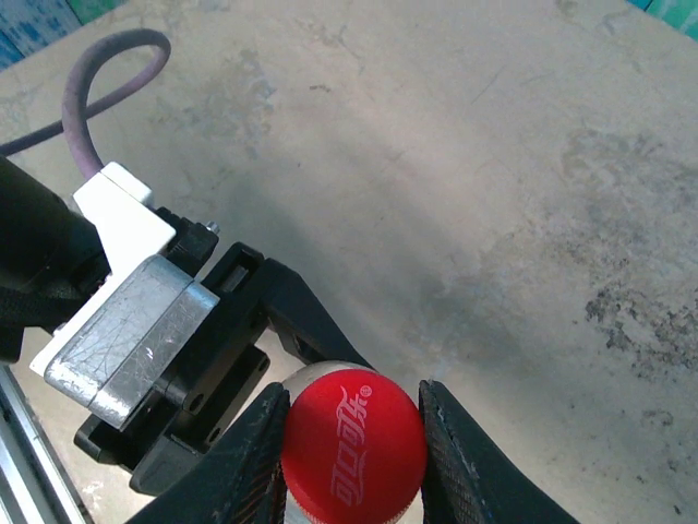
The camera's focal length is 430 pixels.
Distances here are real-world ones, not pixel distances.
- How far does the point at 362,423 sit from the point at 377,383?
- about 0.9 centimeters
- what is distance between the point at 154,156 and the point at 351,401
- about 39.8 centimeters
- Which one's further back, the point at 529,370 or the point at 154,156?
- the point at 154,156
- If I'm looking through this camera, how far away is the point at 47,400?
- about 33.1 centimeters
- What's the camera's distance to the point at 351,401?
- about 8.9 centimeters
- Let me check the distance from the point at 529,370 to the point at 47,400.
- about 37.6 centimeters
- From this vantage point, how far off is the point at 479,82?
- about 43.7 centimeters
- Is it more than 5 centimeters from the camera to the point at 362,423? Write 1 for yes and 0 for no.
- 1
